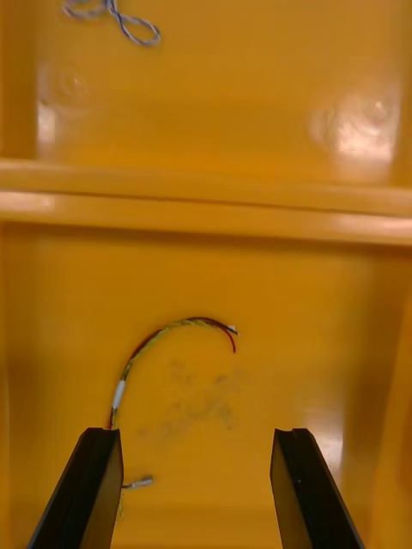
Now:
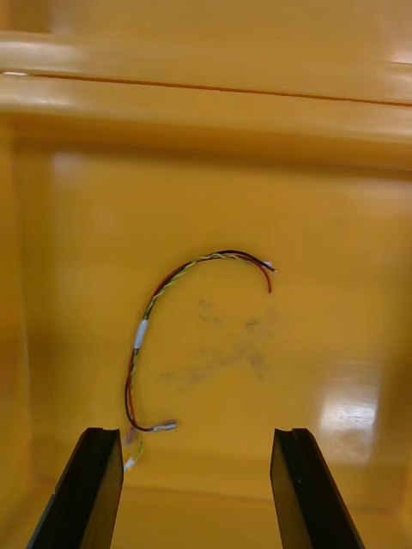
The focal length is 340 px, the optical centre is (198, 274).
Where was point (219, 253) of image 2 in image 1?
[188, 320]
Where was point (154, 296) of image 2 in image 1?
[131, 359]
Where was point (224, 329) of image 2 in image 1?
[195, 387]
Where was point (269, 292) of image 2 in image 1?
[233, 352]
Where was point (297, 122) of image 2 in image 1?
[245, 226]
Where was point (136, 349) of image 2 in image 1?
[115, 409]
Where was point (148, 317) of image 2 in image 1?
[125, 379]
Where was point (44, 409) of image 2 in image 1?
[24, 473]
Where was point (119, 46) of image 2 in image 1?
[99, 169]
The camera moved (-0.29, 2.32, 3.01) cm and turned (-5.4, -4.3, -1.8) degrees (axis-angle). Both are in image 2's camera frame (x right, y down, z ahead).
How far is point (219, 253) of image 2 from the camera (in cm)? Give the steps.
Same point in image 1: (188, 320)
Lens distortion: small
Without the rotation = (188, 320) rotated by (5.4, 4.3, 1.8) degrees = (213, 288)
Disparity in y = 288 - 253 = 35 px
Pixels from centre = 288 - 274 = 14 px
Depth = (focal length * move down - pixels from centre * move ahead) / disparity = (340 * 2.32 - 14 * 3.01) / 35 = (788.8 - 42.14) / 35 = 746.66 / 35 = 21.3 cm
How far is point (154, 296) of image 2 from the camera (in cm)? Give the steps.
Same point in image 1: (131, 359)
Lens distortion: small
Without the rotation = (131, 359) rotated by (5.4, 4.3, 1.8) degrees = (156, 323)
Disparity in y = 323 - 296 = 27 px
Pixels from centre = 323 - 274 = 49 px
Depth = (focal length * move down - pixels from centre * move ahead) / disparity = (340 * 2.32 - 49 * 3.01) / 27 = (788.8 - 147.49) / 27 = 641.31 / 27 = 23.8 cm
